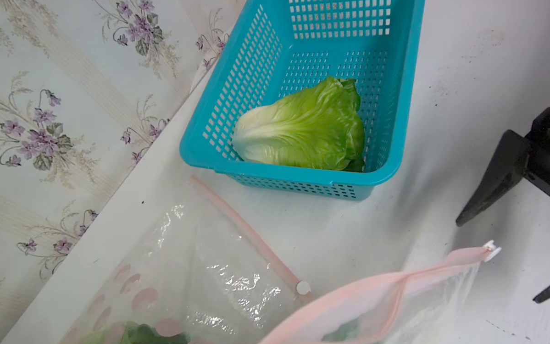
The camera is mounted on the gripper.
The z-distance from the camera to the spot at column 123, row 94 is 0.557 m.
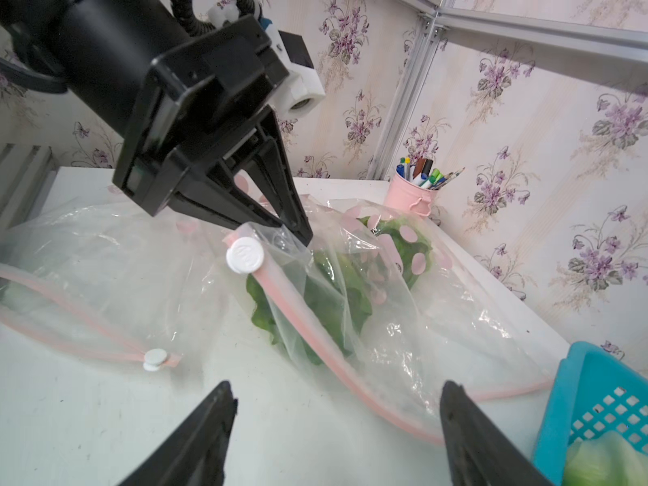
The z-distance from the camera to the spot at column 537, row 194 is 0.505 m.
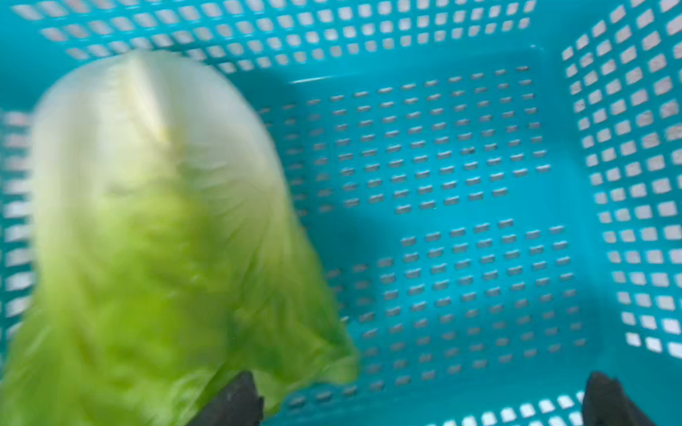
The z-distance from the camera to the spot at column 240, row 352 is 0.163 m.
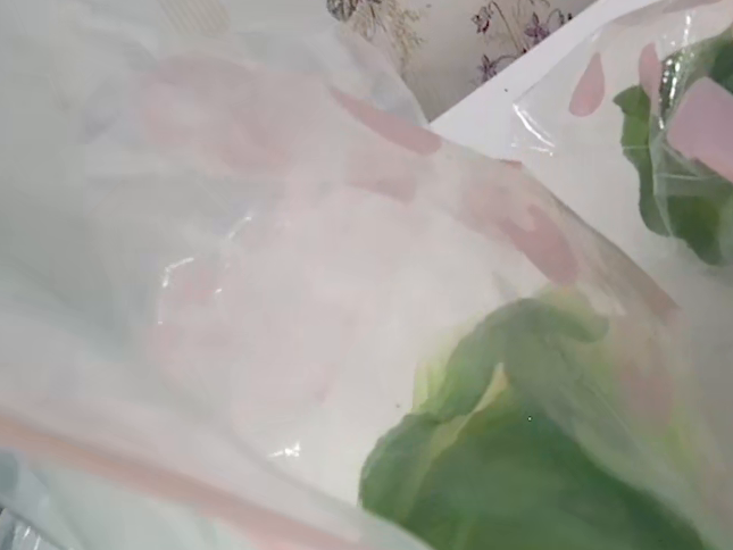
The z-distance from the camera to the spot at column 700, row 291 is 0.332 m.
